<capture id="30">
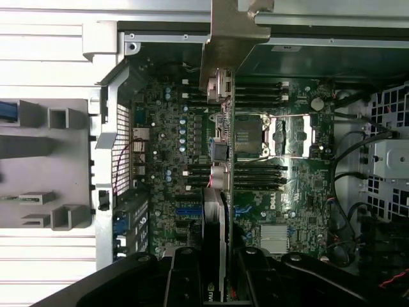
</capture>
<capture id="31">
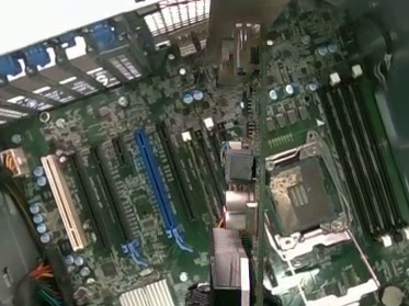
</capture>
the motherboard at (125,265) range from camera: 381 millimetres
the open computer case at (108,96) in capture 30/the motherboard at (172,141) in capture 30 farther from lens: The motherboard
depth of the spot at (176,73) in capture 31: 383 millimetres
